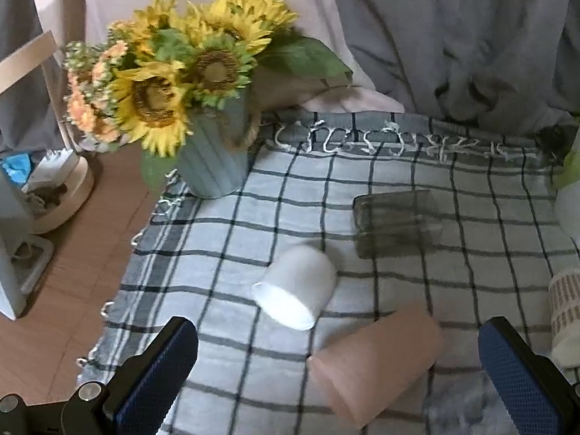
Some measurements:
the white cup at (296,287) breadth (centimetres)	6.4
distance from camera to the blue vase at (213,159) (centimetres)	40.9
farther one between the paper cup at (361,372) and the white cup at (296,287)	white cup
